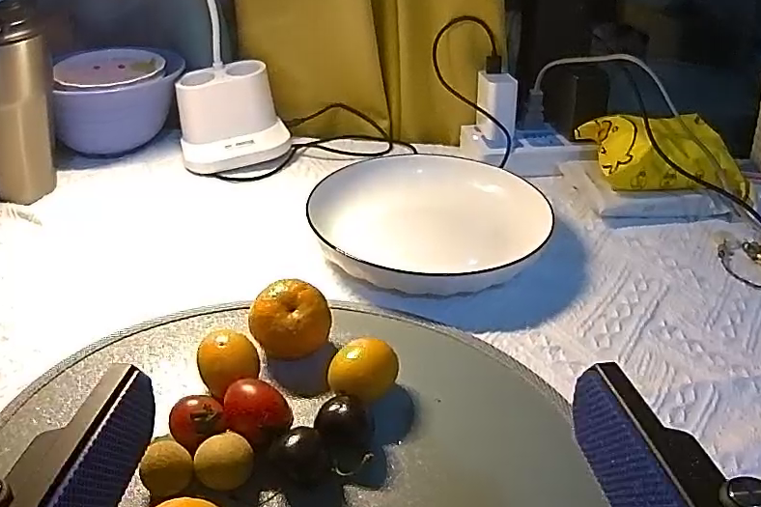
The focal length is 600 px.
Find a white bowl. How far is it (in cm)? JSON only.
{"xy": [405, 223], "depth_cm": 44.9}
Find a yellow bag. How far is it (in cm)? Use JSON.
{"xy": [630, 162], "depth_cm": 44.8}
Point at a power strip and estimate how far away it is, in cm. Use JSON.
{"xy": [544, 150], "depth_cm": 52.7}
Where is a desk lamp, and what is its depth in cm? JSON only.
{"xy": [233, 127], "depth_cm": 56.2}
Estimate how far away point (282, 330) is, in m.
0.30
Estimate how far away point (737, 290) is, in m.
0.36
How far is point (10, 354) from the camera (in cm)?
30.8
